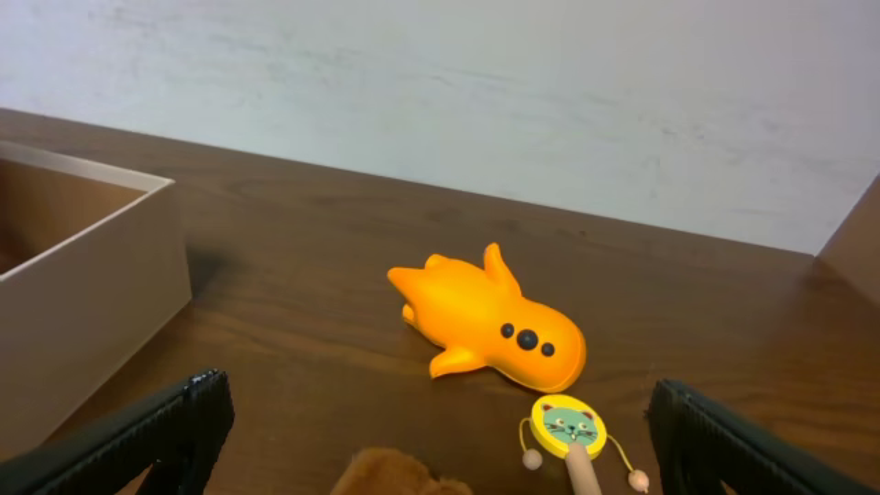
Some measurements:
The lateral correction needed for the orange toy is to the right.
Counting only the direction the gripper points, the orange toy is ahead of the jaw tips by one hundred eighty millimetres.
